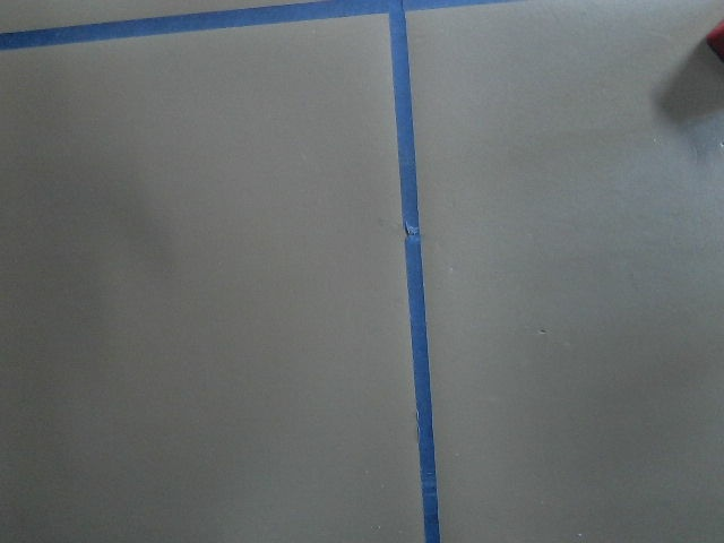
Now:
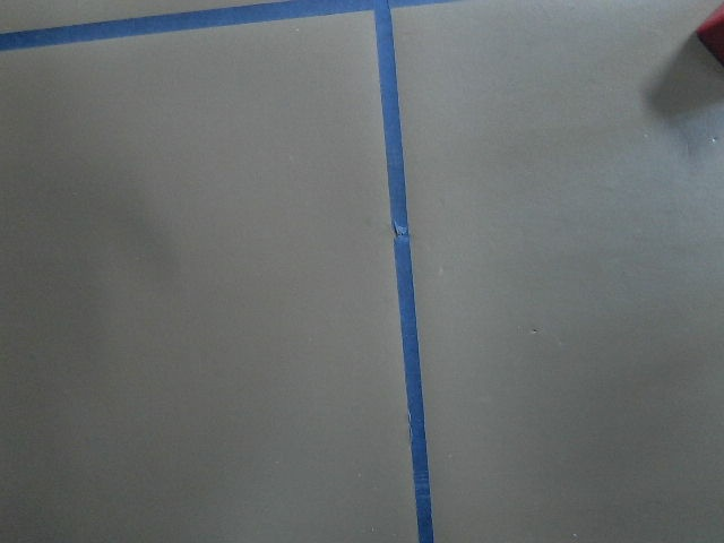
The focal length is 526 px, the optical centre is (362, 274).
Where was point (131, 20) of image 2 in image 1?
[150, 20]
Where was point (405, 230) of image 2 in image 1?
[416, 230]
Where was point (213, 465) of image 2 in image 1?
[222, 460]
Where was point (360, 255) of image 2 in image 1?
[371, 254]
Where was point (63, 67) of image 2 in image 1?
[82, 65]
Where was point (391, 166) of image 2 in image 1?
[404, 167]
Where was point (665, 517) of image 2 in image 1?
[670, 519]
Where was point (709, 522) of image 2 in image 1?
[714, 524]
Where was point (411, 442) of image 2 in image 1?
[418, 441]
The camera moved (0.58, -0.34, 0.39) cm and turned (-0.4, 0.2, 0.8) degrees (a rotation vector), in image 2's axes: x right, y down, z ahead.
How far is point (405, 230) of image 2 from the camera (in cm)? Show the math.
Same point in image 1: (416, 230)
Lens distortion: small
Without the rotation = (416, 230) rotated by (0.4, -0.2, -0.8) degrees = (414, 226)
Parallax in x = 414 - 405 = 9 px, too small to triangulate
Estimated depth ≈ 32.2 cm
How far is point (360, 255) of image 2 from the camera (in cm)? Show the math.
Same point in image 1: (371, 254)
Lens distortion: small
Without the rotation = (371, 254) rotated by (0.4, -0.2, -0.8) degrees = (369, 250)
Parallax in x = 369 - 360 = 9 px, too small to triangulate
Estimated depth ≈ 32.5 cm
